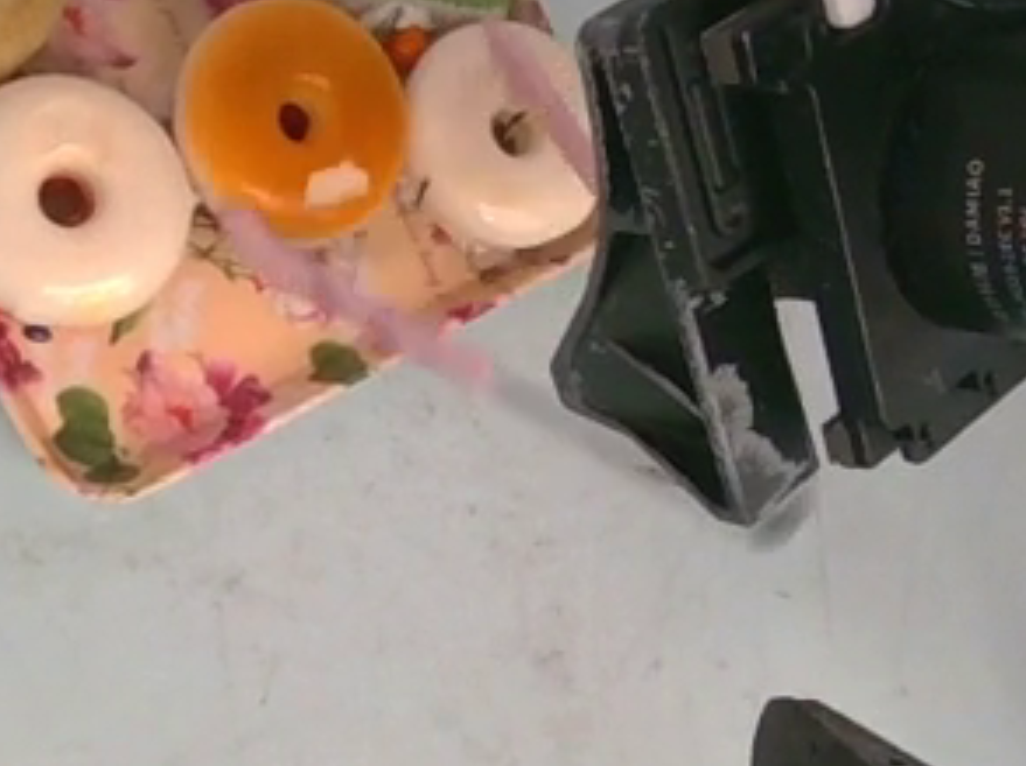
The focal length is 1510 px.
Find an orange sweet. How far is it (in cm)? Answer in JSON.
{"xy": [285, 75], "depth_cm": 42.6}
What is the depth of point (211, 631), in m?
0.45
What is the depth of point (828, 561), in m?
0.54
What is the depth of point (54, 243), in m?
0.40
